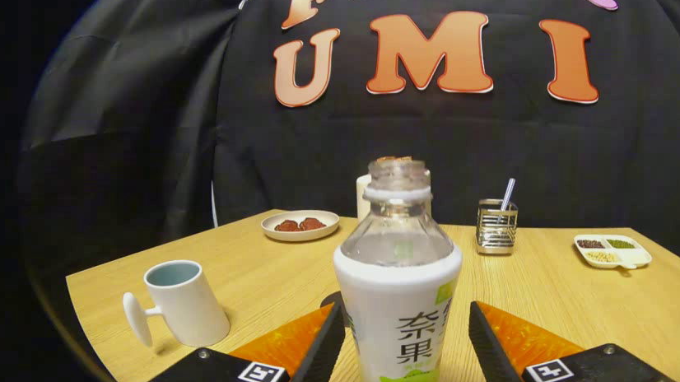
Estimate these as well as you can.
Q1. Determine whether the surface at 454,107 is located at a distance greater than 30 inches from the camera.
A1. No.

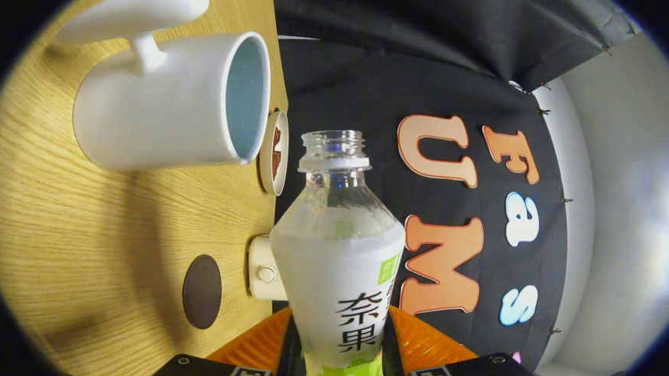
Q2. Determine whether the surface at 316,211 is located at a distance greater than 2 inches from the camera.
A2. Yes.

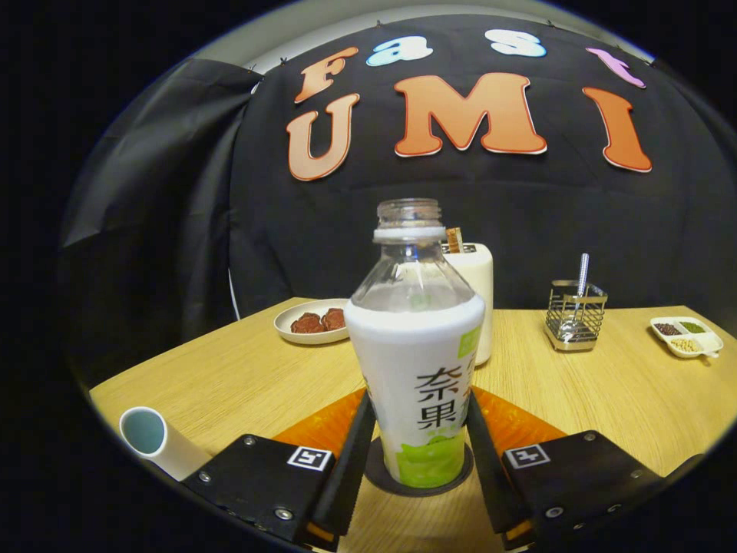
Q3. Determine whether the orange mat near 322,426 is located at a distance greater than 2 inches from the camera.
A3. Yes.

